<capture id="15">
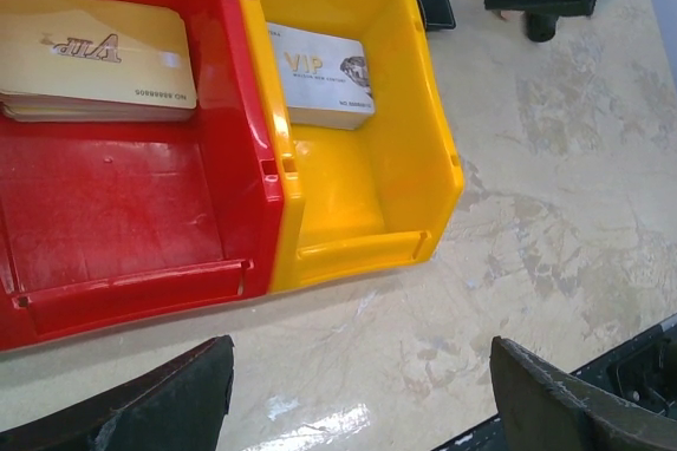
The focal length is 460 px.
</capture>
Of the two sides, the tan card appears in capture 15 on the left.
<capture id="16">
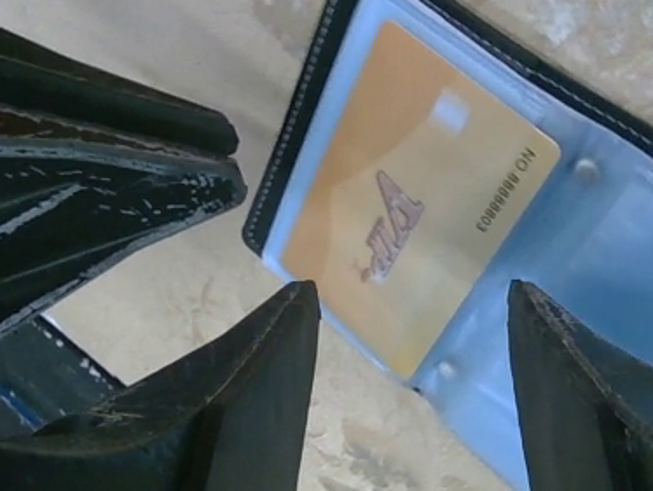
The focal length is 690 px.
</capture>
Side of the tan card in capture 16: right.
